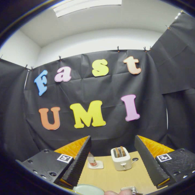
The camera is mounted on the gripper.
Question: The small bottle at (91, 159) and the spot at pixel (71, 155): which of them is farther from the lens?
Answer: the small bottle at (91, 159)

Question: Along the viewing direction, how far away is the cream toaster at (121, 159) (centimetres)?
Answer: 40.2 cm

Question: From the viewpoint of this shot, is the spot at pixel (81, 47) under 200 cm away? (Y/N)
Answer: Y

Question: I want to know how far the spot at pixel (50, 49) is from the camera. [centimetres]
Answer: 106.8 cm

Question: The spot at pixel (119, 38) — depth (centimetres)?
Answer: 98.3 cm

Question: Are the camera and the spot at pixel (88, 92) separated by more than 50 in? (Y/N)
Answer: N

